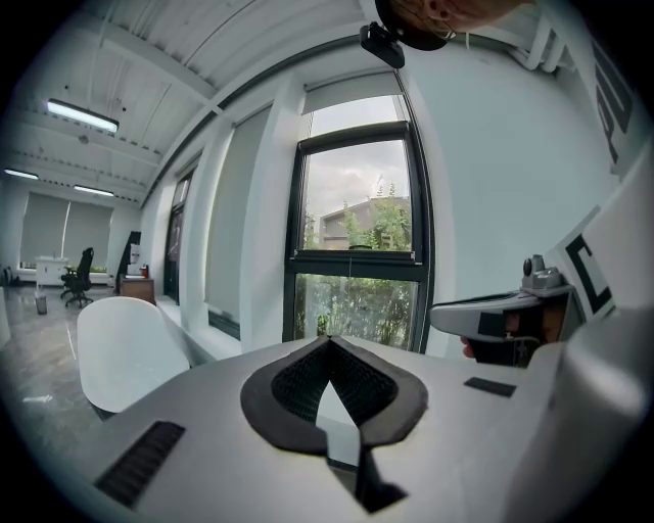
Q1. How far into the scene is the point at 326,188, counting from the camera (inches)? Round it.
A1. 37

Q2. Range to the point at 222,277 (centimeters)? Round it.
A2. 103

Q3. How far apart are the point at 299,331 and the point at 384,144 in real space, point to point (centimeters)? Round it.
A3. 133

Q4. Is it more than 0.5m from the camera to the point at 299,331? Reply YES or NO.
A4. YES

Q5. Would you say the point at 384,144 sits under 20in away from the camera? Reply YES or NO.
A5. NO

